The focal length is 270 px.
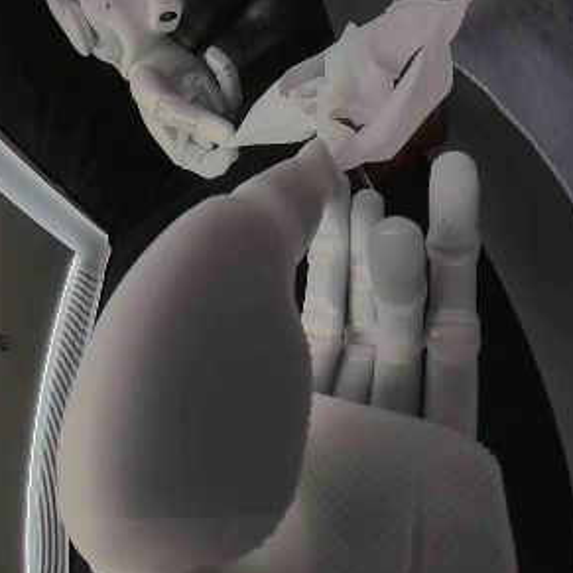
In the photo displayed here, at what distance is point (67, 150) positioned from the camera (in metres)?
1.007

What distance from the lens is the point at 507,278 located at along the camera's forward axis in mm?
228

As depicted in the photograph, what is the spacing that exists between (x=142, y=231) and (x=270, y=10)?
3.409 ft

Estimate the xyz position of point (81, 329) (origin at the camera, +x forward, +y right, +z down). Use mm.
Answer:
(1201, -1121, 206)

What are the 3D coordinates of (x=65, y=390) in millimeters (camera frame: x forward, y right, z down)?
(1044, -1117, 447)

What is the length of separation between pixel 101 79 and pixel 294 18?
2.681 feet

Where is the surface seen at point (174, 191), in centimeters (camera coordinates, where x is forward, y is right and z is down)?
(120.8, -55.2, -37.1)

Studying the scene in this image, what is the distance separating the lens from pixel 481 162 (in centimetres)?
20.7

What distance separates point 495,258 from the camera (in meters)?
0.243

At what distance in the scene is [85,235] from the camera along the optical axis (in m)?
1.296

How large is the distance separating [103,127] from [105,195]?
1.249 ft

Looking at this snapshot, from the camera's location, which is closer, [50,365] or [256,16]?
[256,16]

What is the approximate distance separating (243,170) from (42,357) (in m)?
1.244

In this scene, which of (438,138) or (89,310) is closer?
(438,138)

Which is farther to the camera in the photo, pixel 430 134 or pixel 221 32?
pixel 221 32

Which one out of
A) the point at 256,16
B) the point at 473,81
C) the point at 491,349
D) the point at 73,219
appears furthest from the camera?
the point at 73,219

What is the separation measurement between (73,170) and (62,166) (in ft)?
0.256

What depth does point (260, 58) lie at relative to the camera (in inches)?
36.45

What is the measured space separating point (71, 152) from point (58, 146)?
0.087 metres

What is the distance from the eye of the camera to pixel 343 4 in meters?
0.371

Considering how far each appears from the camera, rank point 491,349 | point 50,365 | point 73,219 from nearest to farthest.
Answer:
point 491,349 → point 50,365 → point 73,219

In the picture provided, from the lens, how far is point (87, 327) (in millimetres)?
1228

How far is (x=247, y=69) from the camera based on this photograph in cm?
96.2
